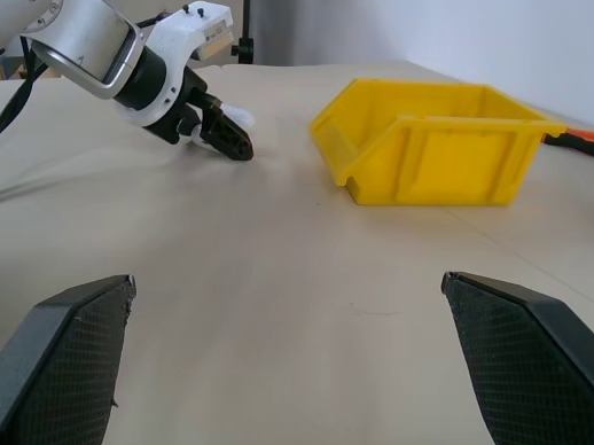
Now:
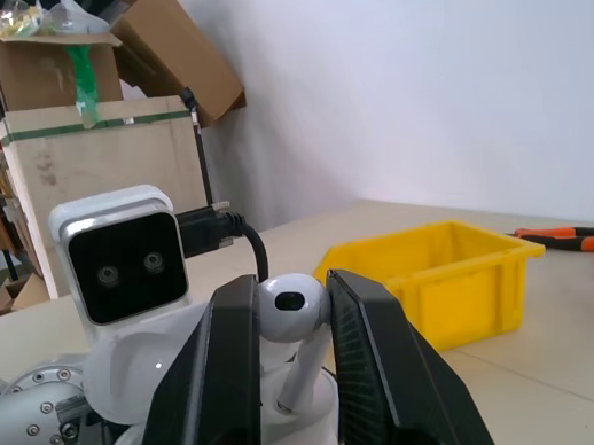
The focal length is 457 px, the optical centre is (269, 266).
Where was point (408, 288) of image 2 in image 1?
[417, 129]
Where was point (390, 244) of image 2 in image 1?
[415, 94]
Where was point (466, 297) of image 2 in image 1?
[470, 157]
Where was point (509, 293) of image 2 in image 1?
[514, 165]
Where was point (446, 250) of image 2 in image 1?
[471, 112]
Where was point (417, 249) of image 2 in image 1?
[441, 107]
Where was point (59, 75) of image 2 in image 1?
out of view
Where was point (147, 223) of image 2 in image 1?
out of view
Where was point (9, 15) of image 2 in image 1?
out of view
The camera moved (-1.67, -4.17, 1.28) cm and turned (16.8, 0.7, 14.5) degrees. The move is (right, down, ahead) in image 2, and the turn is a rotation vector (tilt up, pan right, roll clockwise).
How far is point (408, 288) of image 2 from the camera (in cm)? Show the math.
Match in image 1: (417, 129)
Lens distortion: small
Corrected for the turn = (417, 129) rotated by (-16.8, -0.7, -14.5) degrees = (383, 236)
Parallax in y = 236 - 288 = -52 px
Pixels from centre = 236 - 266 = -30 px
Depth = (focal length * move down - pixels from centre * move ahead) / parallax = (457 * (-4.17) - (-30) * 1.28) / (-52) = (-1905.69 - (-38.4)) / (-52) = -1867.29 / (-52) = 35.9 cm
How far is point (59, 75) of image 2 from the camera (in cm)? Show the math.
Match in image 1: out of view, so can't triangulate
Depth ~ 87.8 cm
